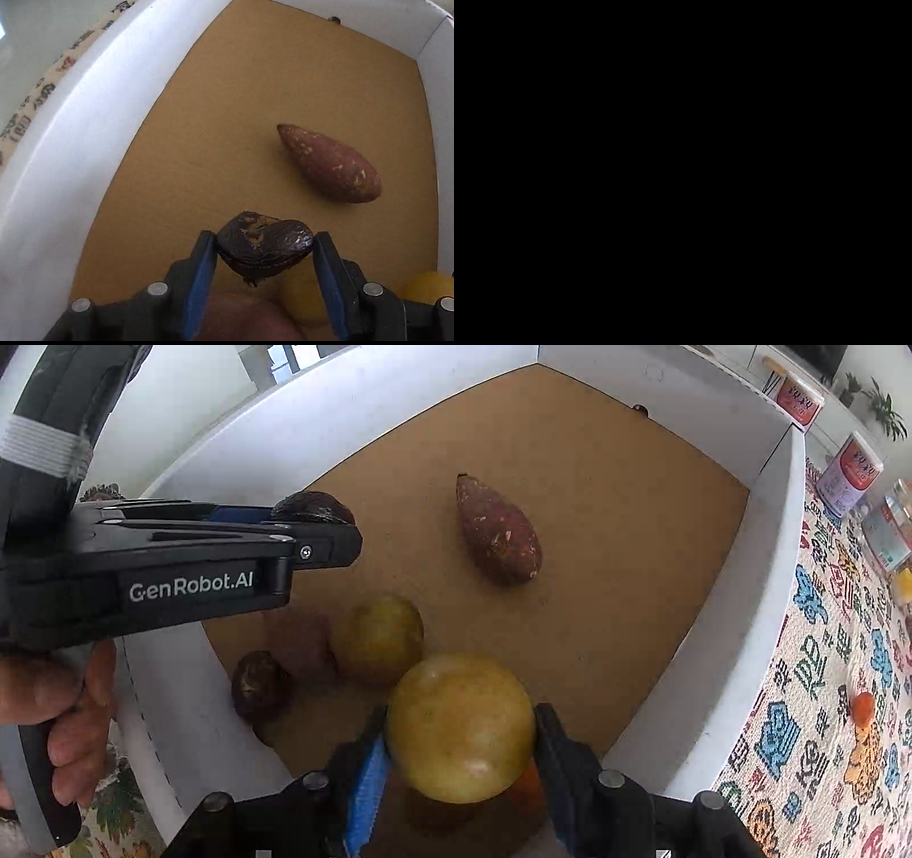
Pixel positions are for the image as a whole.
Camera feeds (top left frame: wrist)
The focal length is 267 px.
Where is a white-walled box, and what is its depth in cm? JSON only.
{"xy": [94, 108], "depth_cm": 12.8}
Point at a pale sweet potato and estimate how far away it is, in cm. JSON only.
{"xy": [253, 328], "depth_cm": 12.7}
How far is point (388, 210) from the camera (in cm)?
21.7
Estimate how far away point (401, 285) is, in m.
0.189
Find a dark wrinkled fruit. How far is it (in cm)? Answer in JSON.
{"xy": [266, 246], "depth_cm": 9.7}
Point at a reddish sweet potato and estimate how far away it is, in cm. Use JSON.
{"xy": [329, 164], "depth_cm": 18.2}
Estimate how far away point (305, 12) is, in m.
0.328
